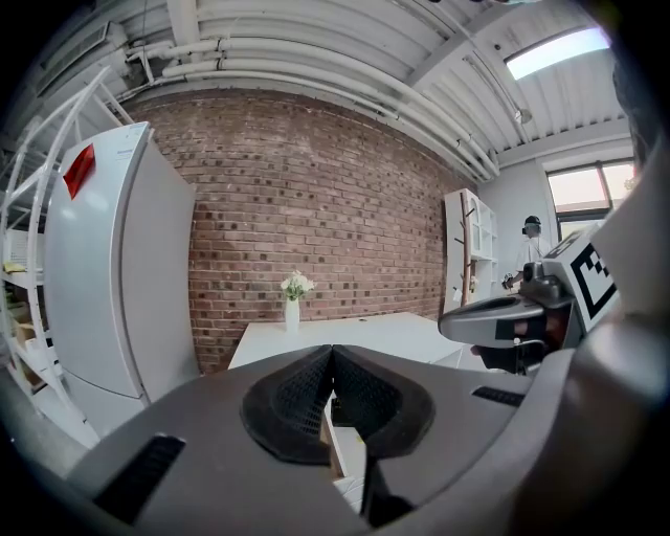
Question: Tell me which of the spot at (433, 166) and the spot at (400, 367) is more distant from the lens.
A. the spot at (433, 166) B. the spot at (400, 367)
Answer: A

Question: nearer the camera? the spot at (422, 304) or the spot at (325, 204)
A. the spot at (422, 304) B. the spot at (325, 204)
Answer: B

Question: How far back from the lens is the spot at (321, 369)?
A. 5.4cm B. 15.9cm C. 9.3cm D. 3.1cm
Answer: C

